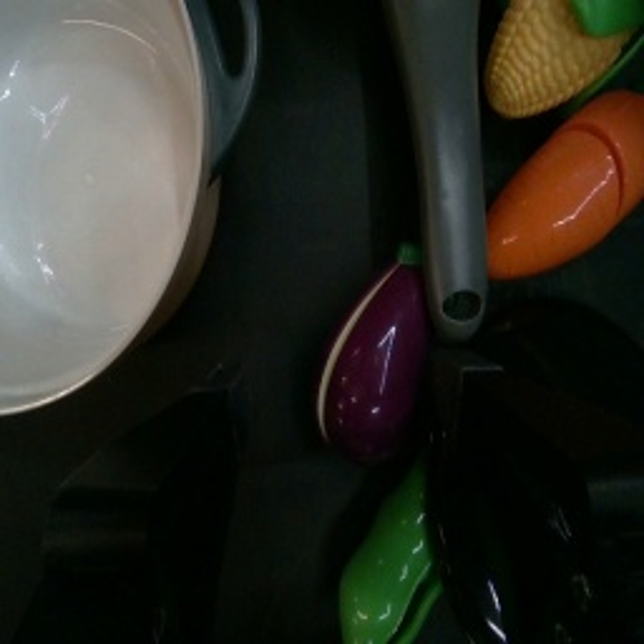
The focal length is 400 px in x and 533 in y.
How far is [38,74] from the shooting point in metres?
0.153

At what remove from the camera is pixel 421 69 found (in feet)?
0.428

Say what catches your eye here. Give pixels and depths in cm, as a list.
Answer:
- glossy purple plastic eggplant (381, 360): 14.2 cm
- grey ladle handle (444, 177): 13.1 cm
- green toy vegetable (396, 559): 14.5 cm
- orange toy carrot (562, 189): 14.3 cm

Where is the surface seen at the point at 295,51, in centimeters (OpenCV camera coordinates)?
(-1.2, -8.7, 17.1)

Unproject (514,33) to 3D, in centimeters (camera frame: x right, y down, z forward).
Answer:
(6.8, -7.7, 14.0)

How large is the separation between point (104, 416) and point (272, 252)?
8.8 cm

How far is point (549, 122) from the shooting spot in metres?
0.169

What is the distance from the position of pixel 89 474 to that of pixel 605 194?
0.170 m

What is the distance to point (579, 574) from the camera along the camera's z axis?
2.93 inches

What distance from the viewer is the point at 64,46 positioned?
0.153 meters

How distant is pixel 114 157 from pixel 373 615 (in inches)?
6.60

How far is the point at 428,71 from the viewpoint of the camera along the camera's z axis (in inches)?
5.11

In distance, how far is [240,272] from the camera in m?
0.169

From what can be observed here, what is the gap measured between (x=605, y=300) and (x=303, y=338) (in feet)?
0.429

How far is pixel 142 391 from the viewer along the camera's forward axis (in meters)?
0.166
